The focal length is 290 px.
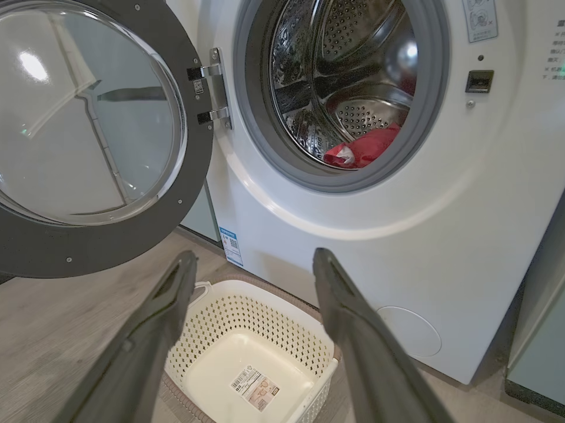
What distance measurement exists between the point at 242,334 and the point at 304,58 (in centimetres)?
66.7

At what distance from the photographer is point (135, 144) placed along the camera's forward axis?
1.510ft

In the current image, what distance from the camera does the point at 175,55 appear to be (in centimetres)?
44.4

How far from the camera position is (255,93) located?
0.521 m

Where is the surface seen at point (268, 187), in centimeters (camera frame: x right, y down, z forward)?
(-2.9, -4.7, 58.3)

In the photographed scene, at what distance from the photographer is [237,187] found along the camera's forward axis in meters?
0.627

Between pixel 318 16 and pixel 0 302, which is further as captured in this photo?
pixel 0 302

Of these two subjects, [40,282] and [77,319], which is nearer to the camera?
[77,319]

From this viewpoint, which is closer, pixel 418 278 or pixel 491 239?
pixel 491 239

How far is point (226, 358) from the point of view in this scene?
574 mm

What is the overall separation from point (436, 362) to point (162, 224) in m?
0.552

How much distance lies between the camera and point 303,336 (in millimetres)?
516

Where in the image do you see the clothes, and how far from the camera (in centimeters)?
[367, 147], 58.2 centimeters

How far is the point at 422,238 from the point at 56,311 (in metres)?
0.921

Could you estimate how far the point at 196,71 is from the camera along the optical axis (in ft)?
1.580

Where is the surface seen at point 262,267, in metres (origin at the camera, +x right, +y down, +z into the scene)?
(-0.052, 0.144, 0.724)

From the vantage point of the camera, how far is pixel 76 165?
16.15 inches

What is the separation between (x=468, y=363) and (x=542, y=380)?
3.53 inches

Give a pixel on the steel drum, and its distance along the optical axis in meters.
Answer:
(346, 70), 0.690 meters
